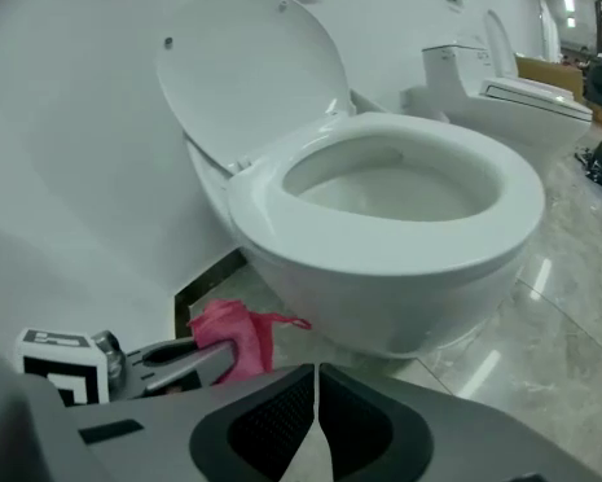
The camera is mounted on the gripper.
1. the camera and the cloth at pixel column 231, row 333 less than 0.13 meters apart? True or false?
false
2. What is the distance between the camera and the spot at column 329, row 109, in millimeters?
401
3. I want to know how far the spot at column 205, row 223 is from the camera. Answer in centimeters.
73.3
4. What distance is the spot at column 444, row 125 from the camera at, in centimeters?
27.3
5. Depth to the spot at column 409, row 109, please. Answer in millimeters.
887
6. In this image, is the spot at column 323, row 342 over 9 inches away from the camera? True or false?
true
